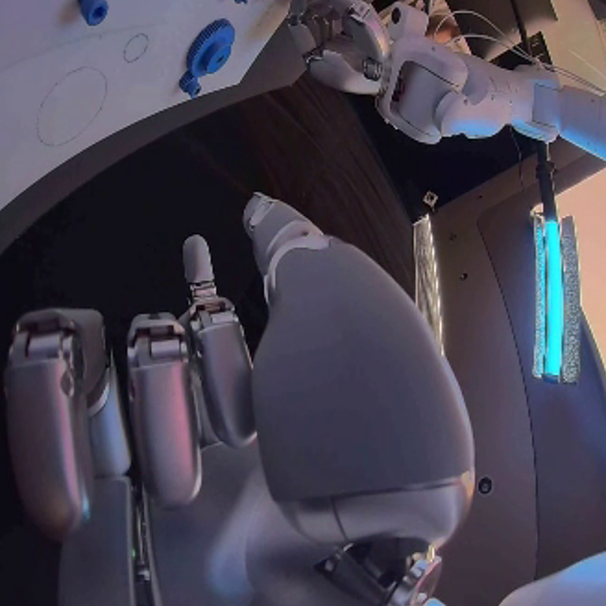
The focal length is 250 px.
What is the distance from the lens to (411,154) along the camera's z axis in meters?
2.395

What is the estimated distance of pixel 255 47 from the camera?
296 mm

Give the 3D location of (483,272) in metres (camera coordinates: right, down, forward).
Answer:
(1.453, -0.177, 1.728)

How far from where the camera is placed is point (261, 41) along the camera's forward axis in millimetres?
291

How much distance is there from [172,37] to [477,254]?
234.3 cm

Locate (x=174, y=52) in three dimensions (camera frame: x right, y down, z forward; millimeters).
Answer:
(-119, -196, 171)

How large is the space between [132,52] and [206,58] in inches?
3.65

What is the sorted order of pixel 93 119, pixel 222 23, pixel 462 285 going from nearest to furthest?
1. pixel 93 119
2. pixel 222 23
3. pixel 462 285

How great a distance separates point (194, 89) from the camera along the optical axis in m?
0.227

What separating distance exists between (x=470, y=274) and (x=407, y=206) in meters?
1.123

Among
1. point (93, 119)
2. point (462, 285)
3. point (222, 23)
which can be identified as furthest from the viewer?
point (462, 285)

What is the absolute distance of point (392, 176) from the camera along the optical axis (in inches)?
101.47

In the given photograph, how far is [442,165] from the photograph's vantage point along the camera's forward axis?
7.605 feet

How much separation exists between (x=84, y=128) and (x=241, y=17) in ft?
0.655

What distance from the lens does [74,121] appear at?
0.406ft

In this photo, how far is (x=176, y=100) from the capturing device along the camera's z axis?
24.4cm

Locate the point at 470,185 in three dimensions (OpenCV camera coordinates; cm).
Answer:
(184.4, -98.0, 228.0)

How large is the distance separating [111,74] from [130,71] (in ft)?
0.068

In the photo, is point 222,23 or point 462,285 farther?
point 462,285

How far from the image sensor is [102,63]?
10.9 centimetres

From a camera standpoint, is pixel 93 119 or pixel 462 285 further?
pixel 462 285

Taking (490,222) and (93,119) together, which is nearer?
(93,119)

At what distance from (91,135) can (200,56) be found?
0.425ft
